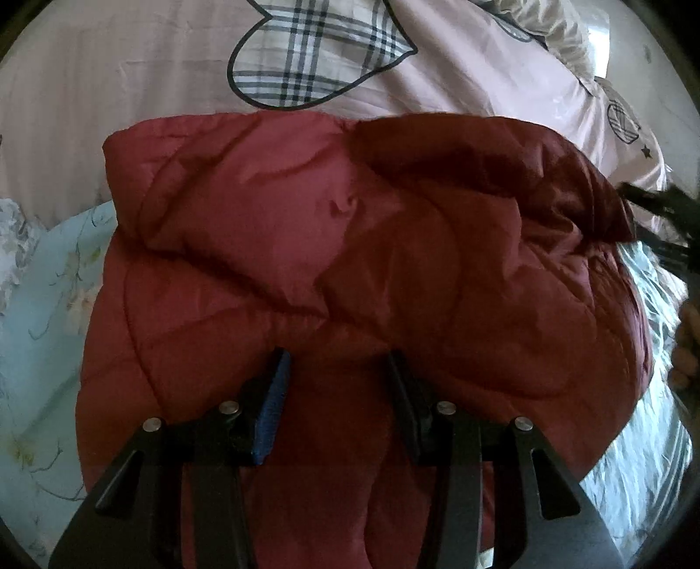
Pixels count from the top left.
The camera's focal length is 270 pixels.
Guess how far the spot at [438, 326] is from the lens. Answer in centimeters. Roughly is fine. 12 centimeters
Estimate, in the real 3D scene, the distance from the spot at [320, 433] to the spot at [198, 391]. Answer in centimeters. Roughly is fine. 6 centimeters
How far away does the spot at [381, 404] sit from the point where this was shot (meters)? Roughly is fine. 0.10 meters
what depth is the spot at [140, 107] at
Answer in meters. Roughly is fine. 0.17 meters
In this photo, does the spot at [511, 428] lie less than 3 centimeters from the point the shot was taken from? no
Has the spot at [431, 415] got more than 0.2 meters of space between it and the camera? no
